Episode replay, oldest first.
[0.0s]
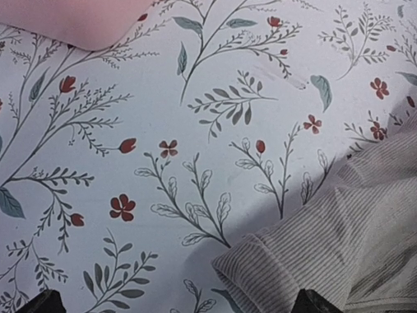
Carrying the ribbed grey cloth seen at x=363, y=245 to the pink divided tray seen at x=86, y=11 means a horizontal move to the left in the frame.
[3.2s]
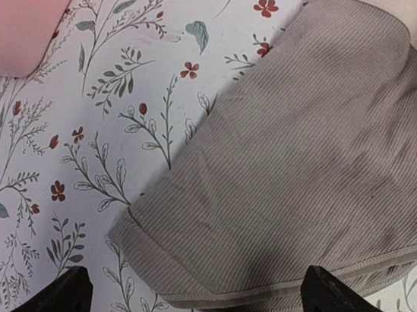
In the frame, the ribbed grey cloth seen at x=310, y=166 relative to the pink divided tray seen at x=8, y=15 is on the right.
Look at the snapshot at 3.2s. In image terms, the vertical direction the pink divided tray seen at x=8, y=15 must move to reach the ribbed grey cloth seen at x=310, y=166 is down.
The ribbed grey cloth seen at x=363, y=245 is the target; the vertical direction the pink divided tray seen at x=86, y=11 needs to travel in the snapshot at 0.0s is down.
